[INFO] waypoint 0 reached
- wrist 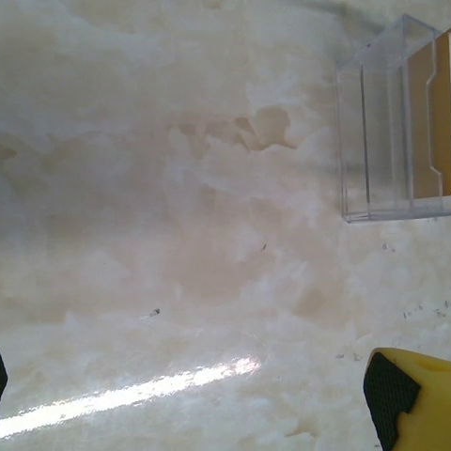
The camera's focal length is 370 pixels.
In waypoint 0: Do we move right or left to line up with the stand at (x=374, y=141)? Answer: right
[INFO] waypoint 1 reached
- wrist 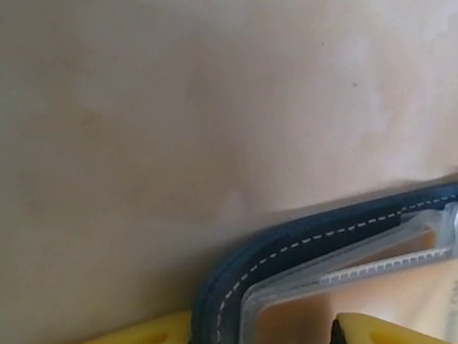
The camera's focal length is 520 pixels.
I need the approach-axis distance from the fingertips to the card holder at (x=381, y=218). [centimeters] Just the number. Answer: 2.0
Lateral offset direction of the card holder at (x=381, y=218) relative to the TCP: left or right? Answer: right
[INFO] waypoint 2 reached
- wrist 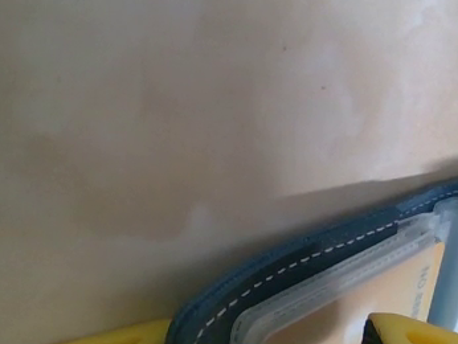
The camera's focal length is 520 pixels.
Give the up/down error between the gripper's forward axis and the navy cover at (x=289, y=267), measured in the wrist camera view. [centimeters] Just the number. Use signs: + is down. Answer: -1.3
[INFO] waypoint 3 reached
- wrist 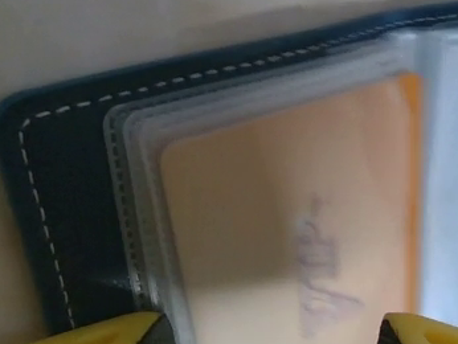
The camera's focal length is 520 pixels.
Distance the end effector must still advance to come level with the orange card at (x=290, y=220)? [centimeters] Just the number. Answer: 1.1
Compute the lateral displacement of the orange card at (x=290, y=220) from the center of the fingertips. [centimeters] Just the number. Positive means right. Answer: 0.4
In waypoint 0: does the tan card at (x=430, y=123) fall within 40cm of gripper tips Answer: Yes.
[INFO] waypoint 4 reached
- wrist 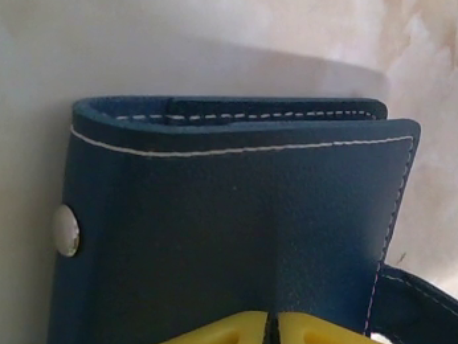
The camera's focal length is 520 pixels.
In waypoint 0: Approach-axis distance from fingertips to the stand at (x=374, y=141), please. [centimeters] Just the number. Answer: 19.5
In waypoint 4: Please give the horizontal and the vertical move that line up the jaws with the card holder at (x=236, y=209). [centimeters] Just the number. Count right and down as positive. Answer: -0.5, -2.8
